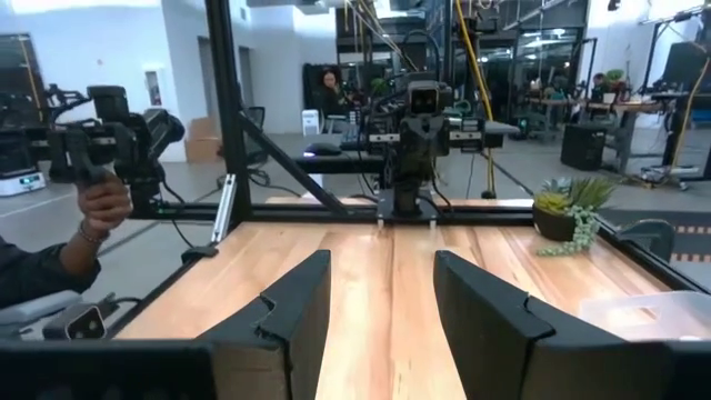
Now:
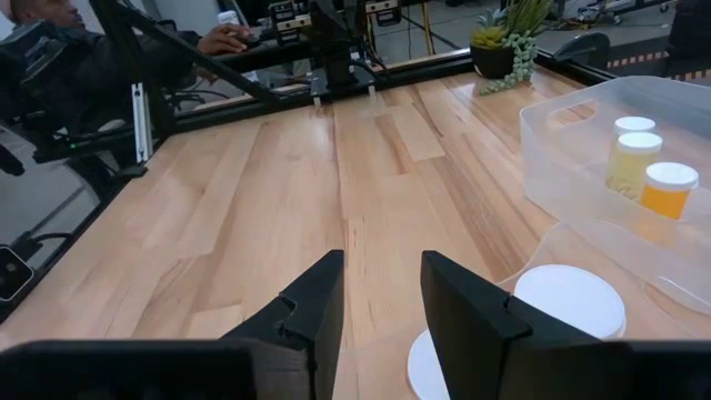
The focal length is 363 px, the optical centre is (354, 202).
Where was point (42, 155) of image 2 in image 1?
[135, 214]
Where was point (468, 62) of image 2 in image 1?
[528, 218]
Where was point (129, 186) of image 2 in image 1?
[199, 264]
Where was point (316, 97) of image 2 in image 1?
[380, 219]
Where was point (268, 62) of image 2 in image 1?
[341, 171]
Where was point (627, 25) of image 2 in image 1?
[693, 193]
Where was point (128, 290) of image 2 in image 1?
hidden
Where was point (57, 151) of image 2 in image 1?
[147, 213]
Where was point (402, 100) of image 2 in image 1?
[460, 241]
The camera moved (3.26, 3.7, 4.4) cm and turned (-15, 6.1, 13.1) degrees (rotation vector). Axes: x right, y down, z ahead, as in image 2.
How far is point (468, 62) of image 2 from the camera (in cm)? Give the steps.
Match in image 1: (528, 218)
Lens distortion: small
Corrected for the turn = (528, 218) rotated by (15, -6.1, -13.1) degrees = (476, 88)
Disparity in y = 88 - 62 = 26 px
Pixels from centre = 88 - 202 = -114 px
Depth = (focal length · move down - pixels from centre · move ahead) / disparity = (363 · 3.7 - (-114) · 4.4) / 26 = (1343.1 - (-501.6)) / 26 = 1844.7 / 26 = 71.0 cm
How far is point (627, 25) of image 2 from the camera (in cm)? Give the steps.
Match in image 1: (693, 193)
Lens distortion: small
Corrected for the turn = (693, 193) rotated by (15, -6.1, -13.1) degrees = (626, 29)
Disparity in y = 29 - 25 = 4 px, too small to triangulate
Depth ≈ 378.2 cm
